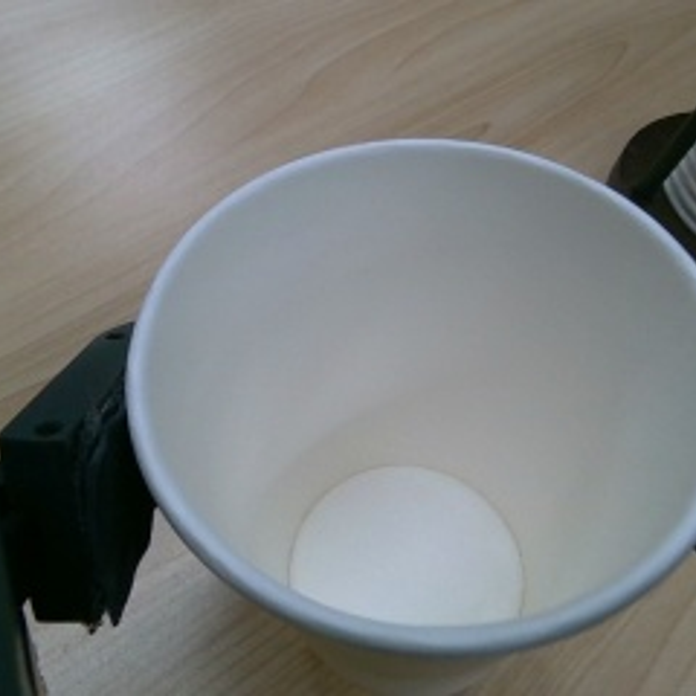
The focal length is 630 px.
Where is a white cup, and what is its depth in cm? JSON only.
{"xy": [436, 378], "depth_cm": 12.9}
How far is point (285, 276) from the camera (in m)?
0.100
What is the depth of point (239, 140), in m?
0.238
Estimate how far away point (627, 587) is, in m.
0.061
